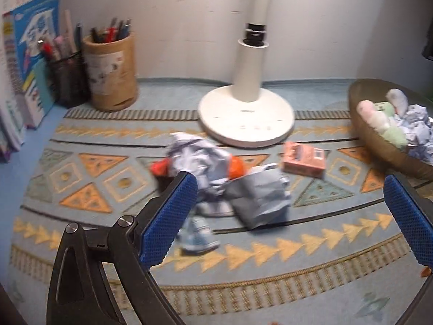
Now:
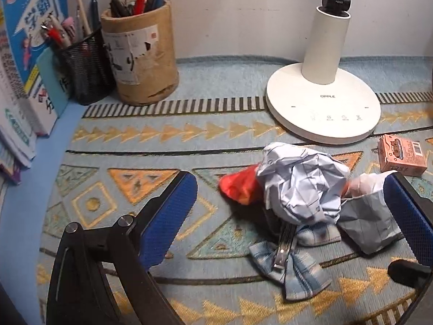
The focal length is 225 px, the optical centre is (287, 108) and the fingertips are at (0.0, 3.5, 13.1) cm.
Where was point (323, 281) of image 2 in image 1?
[209, 241]
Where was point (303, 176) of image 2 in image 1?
[192, 153]
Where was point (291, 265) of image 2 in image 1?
[187, 224]
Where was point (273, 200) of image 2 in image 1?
[173, 169]
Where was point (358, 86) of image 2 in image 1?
[277, 104]
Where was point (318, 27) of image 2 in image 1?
[241, 55]
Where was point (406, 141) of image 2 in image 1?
[310, 147]
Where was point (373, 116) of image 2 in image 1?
[284, 127]
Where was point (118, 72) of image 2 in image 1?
[93, 84]
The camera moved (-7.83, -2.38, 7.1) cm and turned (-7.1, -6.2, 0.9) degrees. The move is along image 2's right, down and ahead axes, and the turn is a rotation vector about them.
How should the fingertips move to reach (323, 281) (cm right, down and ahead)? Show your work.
In image 1: (209, 241)
Lens distortion: too large to triangulate
Depth by eye ≈ 12.9 cm
Right of the camera ≈ 2.6 cm
Down from the camera ≈ 12.9 cm
From the fingertips = (right, down, depth) - fingertips = (2.6, 12.9, 12.9) - (0.0, 3.5, 13.1) = (2.6, 9.4, -0.2) cm
Between the fingers? no
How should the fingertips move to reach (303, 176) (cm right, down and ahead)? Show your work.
In image 1: (192, 153)
Lens distortion: too large to triangulate
Depth by eye ≈ 13.8 cm
Right of the camera = (x - centre x) · depth / focal length = (303 - 287) · 13.8 / 225 = 1.0 cm
Down from the camera = (y - centre y) · depth / focal length = (176 - 108) · 13.8 / 225 = 4.2 cm
From the fingertips = (right, down, depth) - fingertips = (1.0, 4.2, 13.8) - (0.0, 3.5, 13.1) = (1.0, 0.7, 0.7) cm
Between the fingers? yes
